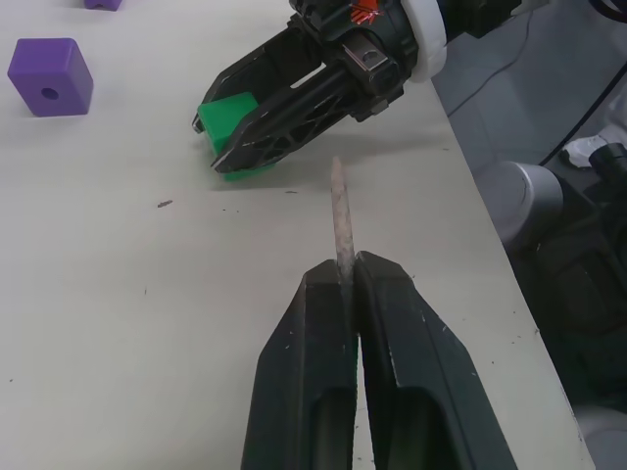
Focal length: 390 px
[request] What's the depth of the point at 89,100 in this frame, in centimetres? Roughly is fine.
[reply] 22 centimetres or so.
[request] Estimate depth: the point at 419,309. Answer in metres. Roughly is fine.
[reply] The camera is 0.07 metres from the point at 419,309.
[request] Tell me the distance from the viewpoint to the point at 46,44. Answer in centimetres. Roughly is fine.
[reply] I'd say 20 centimetres.
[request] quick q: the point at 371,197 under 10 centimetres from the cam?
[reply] No
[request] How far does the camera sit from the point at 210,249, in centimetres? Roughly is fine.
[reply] 17 centimetres from the camera.
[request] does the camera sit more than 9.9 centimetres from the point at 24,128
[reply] Yes
